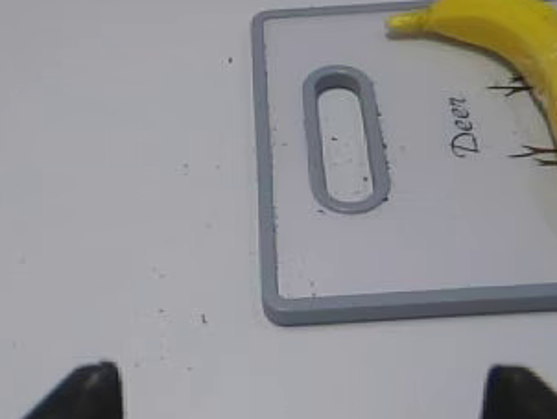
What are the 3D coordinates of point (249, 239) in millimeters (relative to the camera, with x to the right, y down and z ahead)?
(-14, 15, 447)

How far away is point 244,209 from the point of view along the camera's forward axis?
18.06 inches

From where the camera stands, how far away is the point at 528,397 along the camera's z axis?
0.349ft

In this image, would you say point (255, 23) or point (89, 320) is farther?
point (255, 23)

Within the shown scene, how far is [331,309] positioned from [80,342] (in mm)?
115

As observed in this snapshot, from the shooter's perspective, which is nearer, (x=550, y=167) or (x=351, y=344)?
(x=351, y=344)

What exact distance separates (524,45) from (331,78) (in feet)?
0.352

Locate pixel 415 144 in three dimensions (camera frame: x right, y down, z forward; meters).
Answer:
(0.072, -0.034, 0.477)

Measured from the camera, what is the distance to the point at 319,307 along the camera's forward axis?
0.410m

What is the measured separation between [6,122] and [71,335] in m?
0.152

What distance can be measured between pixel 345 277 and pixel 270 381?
0.061 m

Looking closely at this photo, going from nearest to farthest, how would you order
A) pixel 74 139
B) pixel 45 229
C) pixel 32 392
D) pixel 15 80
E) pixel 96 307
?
pixel 32 392
pixel 96 307
pixel 45 229
pixel 74 139
pixel 15 80

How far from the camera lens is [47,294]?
1.415ft

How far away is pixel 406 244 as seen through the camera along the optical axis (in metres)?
0.434

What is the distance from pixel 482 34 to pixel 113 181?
0.731ft

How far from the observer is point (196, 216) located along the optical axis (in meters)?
0.458

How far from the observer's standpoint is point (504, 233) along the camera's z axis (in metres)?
0.436

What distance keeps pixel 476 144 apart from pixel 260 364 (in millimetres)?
168

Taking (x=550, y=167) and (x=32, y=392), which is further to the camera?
(x=550, y=167)

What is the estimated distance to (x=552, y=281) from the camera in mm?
417

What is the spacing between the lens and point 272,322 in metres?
0.415

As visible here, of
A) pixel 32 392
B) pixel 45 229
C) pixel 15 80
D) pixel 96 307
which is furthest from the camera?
pixel 15 80

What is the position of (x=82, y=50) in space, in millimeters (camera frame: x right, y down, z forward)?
(-119, -96, 546)
